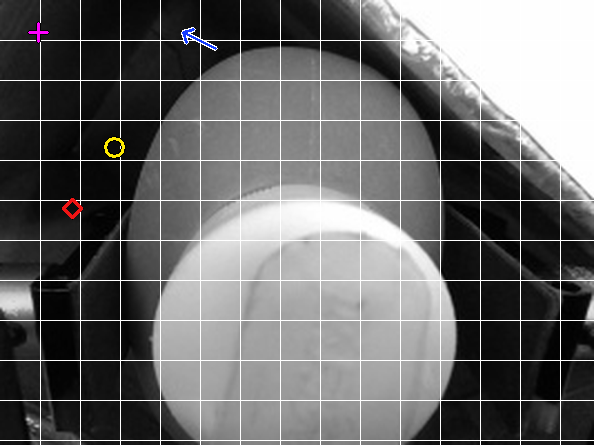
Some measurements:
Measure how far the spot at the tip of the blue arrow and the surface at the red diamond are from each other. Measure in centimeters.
~9.8 cm
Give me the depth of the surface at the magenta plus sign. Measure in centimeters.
~10.8 cm
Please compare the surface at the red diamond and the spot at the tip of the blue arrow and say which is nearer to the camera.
The surface at the red diamond
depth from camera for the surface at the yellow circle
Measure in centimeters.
~23.0 cm
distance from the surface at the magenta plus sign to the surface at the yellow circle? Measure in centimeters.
~12.6 cm
